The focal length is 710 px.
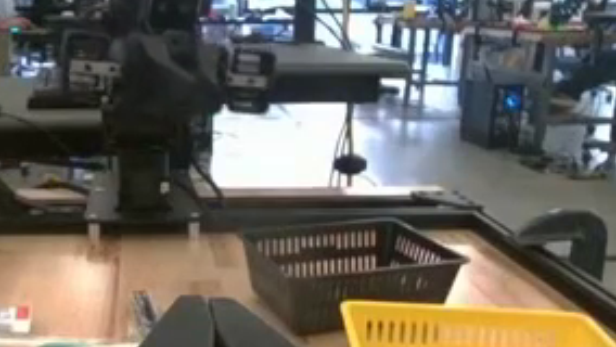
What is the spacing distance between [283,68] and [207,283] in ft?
1.966

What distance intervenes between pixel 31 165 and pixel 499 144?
4.244 meters

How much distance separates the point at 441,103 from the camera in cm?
562.2

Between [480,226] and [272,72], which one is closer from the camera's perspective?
[272,72]

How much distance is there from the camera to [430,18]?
199.79 inches

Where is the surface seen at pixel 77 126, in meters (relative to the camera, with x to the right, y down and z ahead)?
(-0.343, -0.071, 1.012)

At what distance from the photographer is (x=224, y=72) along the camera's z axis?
0.600m

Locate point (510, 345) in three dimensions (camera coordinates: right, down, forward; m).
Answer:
(0.125, 0.111, 0.482)

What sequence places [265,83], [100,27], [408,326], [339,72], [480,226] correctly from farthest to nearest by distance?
[339,72] > [480,226] > [265,83] > [100,27] > [408,326]

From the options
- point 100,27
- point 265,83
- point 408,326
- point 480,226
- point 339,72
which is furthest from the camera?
point 339,72

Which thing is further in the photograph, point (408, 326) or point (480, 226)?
point (480, 226)

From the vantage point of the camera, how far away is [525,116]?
191.44 inches

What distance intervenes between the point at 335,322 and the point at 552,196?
12.024 ft

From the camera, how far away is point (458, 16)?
5.137 meters

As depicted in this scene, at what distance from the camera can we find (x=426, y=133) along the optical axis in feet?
17.144

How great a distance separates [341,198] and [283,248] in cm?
26.6

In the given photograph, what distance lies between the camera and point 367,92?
118.4cm

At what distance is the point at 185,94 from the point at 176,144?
0.700 ft

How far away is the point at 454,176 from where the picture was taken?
14.026ft

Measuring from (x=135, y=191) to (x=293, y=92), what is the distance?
0.471m

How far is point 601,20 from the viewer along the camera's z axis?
450.1 cm

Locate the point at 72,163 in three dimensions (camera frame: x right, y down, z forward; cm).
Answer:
(-35.6, -1.6, 102.6)
